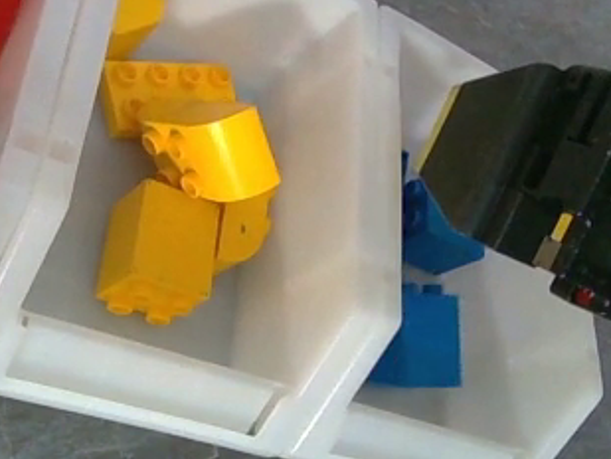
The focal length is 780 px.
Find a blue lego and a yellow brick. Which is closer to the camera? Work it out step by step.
Blue lego: pixel (424, 353), depth ≈ 32.7 cm
Yellow brick: pixel (157, 274), depth ≈ 27.1 cm
Compare the depths: 27.1 < 32.7
Answer: yellow brick
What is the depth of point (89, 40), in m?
0.239
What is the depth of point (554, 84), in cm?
24.0
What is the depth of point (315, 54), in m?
0.339
